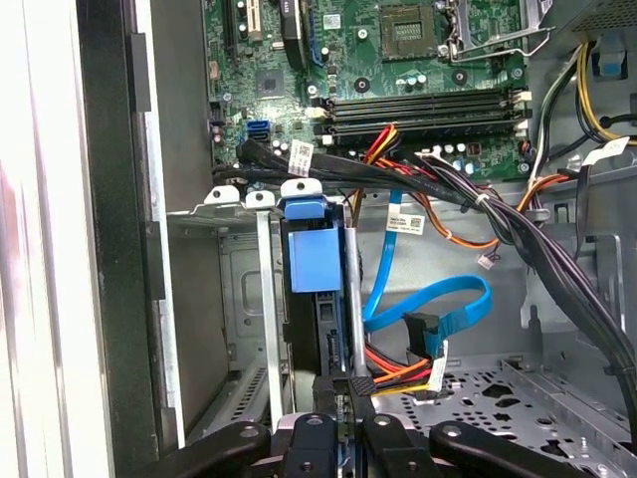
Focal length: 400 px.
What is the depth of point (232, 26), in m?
0.303
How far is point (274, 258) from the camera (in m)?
0.173
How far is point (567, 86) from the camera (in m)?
0.299
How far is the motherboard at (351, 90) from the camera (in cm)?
30.1
